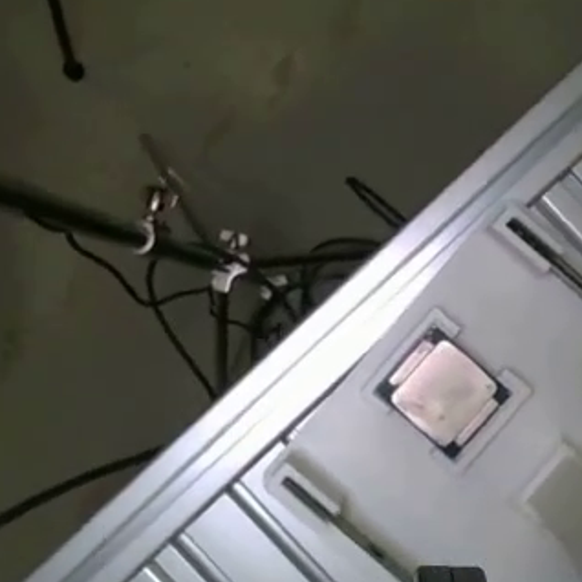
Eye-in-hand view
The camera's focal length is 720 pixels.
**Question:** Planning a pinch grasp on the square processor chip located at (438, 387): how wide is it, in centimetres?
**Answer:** I'd say 5.0cm.

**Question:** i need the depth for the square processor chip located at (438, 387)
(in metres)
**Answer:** Maybe 0.357m.

